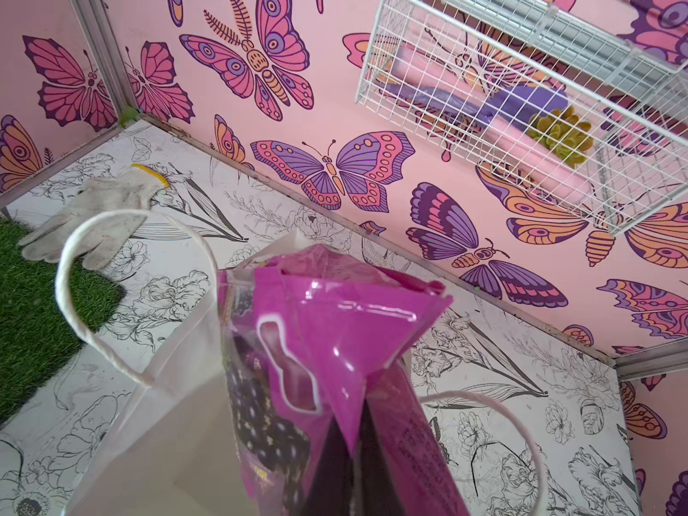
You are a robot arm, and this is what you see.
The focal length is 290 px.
The estimated depth of the point at (148,91) from the camera is 60.2 centimeters.
The point at (482,353) has a depth from the camera of 53.5 centimeters.
The Euclidean distance from the point at (360,231) to the point at (171,46) measures 46.3 centimeters.
The point at (210,127) lies at roughly 60.5 centimeters from the camera.
